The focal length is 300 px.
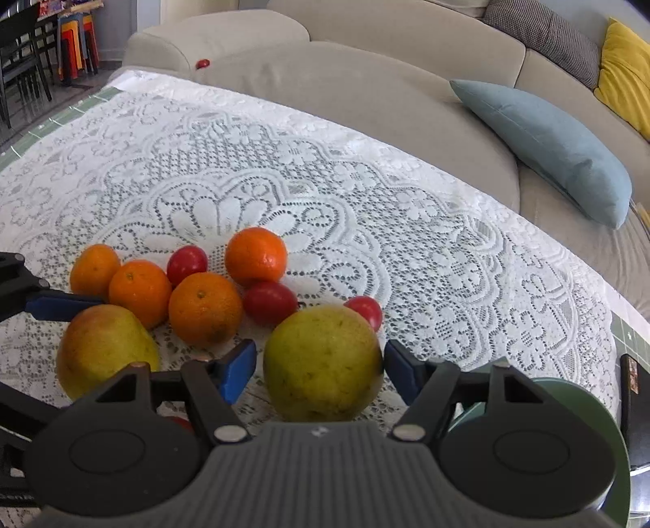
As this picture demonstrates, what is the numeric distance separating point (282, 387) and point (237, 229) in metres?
0.166

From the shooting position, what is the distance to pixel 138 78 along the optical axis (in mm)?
453

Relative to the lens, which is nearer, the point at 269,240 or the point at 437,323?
the point at 269,240

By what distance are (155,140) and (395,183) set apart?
0.991 ft

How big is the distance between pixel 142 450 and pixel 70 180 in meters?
0.368

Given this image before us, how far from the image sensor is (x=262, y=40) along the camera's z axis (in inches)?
27.69

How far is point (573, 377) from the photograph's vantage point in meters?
0.214

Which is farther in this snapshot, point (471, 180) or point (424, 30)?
point (424, 30)

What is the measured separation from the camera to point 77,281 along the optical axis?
6.41 inches

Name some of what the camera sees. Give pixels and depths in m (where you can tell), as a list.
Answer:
- greener pear (321,361): 0.117 m
- green dish (581,410)
- sofa (366,93): 0.493 m

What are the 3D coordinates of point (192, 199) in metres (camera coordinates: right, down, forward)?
(-0.120, -0.069, 0.260)

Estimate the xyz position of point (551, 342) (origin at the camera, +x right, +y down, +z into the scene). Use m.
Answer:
(0.232, 0.070, 0.236)

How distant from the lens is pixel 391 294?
23.8 centimetres

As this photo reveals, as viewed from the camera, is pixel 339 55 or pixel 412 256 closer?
pixel 412 256

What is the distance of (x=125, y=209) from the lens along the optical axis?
0.801 ft

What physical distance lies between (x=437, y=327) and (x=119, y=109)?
21.52 inches

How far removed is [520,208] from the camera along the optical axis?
0.435 metres

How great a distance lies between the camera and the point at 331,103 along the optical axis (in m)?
0.450
